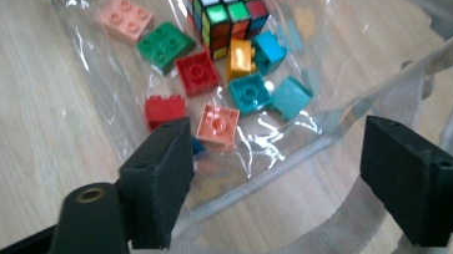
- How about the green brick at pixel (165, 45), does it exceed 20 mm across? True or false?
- true
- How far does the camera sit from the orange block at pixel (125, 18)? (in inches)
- About 9.7 in.
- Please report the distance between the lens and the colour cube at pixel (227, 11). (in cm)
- Depth: 22.8 cm.
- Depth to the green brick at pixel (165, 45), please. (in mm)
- Estimated at 248 mm.
